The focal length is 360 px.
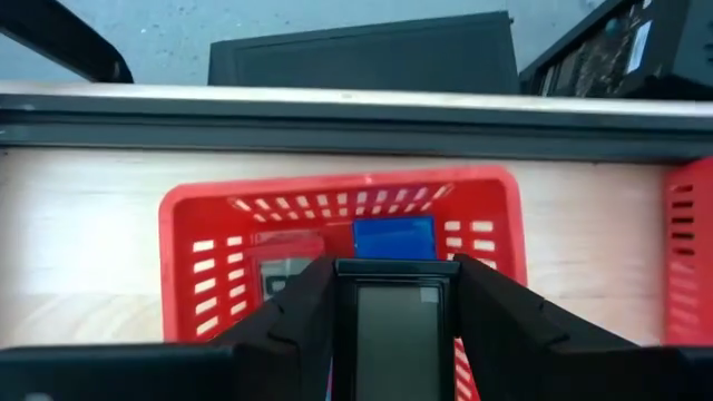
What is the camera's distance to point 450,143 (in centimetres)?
15.3

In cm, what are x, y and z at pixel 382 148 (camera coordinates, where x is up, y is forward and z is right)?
(2.4, 15.4, 1.0)

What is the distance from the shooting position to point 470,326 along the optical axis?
0.09 metres

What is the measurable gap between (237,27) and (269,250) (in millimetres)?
1035

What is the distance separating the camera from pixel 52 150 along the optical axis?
6.48 inches

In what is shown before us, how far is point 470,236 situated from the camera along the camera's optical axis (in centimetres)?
13.3

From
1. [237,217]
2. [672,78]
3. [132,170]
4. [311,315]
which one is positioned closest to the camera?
[311,315]

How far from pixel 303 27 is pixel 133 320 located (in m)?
1.01

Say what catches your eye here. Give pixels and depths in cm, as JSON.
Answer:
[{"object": "red bin", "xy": [191, 251], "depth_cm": 12.0}, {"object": "blue block", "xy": [392, 236], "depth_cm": 14.7}, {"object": "pale wooden table", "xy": [77, 223], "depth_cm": 16.4}]

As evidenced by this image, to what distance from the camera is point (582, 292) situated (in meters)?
0.17

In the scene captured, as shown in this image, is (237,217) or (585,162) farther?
(585,162)

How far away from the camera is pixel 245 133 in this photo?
15.4 centimetres

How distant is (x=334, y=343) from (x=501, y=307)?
4.4 centimetres

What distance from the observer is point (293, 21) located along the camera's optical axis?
100.8cm

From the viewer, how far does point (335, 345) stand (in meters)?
0.10

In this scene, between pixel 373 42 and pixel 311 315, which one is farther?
pixel 373 42

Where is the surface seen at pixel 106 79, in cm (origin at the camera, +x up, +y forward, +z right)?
(8.5, 24.2, -17.2)

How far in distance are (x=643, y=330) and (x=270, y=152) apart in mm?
195
